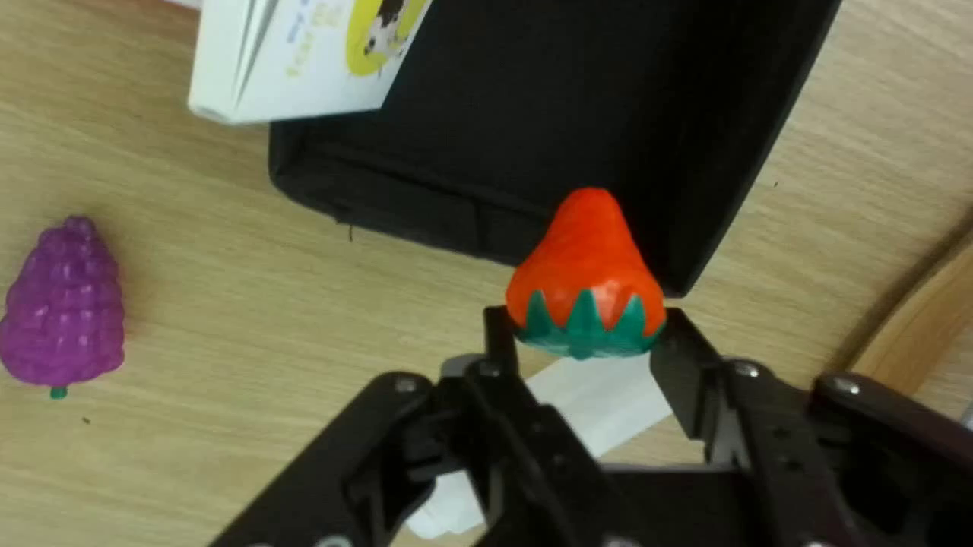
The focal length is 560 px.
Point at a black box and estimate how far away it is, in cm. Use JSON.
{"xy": [533, 98], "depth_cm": 24.5}
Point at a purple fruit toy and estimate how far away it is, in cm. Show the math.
Location: (64, 305)
Edge pixels: (62, 222), (62, 389)
Span in the image = 389 − 222 = 167 px
True span ≈ 7.4 cm
Depth = focal length × true span ÷ span in the image = 560 × 7.4 ÷ 167 = 24.8 cm
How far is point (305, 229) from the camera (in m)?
0.266
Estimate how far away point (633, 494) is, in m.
0.088
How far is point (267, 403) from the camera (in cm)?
30.7
